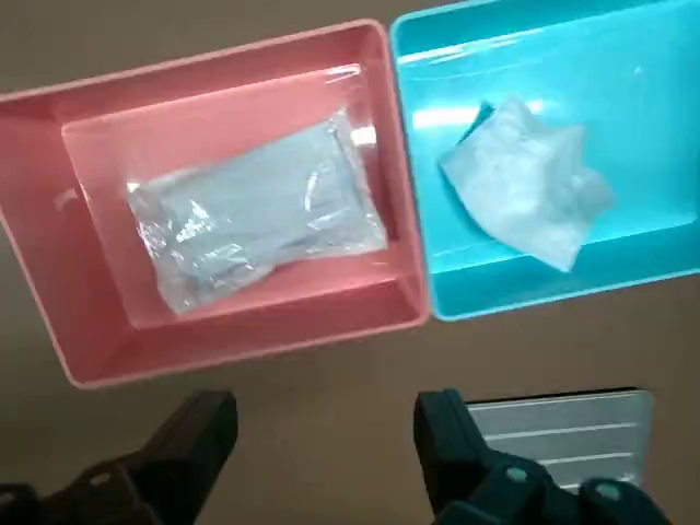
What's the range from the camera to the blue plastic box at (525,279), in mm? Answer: approximately 399 mm
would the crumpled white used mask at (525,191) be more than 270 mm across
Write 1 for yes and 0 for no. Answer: 0
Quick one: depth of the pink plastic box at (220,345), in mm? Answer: approximately 384 mm
